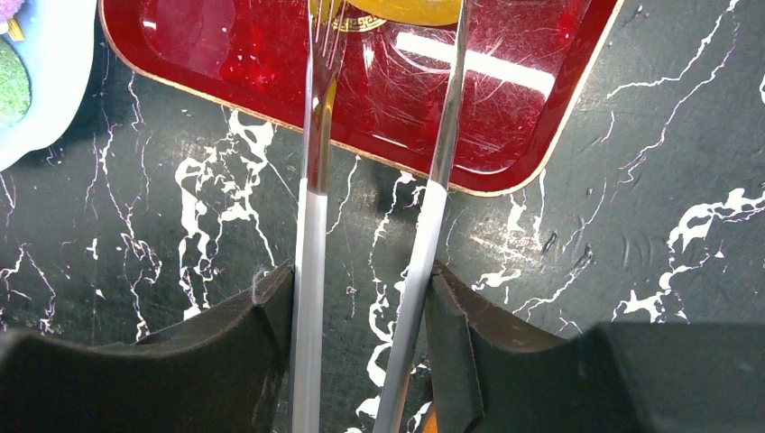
teleop check: sideways distance from claw to the dark red tray at 221,49? In meters, please. Digits only. Count left as positive.
0.079
How far must you still advance to be level with the dark red tray at 221,49? In meters, please. Digits only.
0.128
